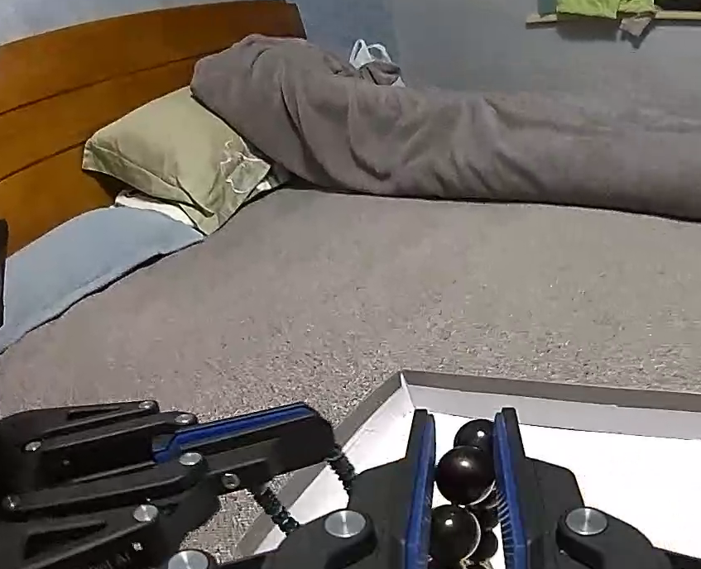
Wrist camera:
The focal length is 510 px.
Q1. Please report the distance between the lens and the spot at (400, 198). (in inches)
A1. It's 34.9 in away.

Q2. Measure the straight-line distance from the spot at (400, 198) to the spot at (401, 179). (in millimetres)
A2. roughly 34 mm

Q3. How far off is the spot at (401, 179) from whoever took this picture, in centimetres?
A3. Its depth is about 88.1 cm.

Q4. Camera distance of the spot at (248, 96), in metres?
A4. The camera is 1.066 m from the spot at (248, 96).

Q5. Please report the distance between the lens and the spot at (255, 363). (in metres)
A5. I'd say 0.489 m.

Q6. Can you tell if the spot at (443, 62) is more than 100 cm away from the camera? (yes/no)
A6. yes

